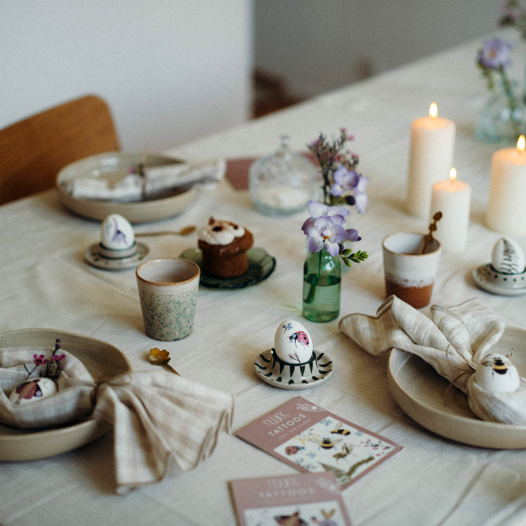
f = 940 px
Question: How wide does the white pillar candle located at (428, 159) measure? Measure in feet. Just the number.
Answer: 0.2

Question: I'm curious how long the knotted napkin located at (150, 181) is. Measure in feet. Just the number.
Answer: 0.8

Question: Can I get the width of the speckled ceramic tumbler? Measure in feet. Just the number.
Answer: 0.2

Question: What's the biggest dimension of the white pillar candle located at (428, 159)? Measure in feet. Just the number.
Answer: 0.5

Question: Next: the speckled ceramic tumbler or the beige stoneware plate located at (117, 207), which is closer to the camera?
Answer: speckled ceramic tumbler

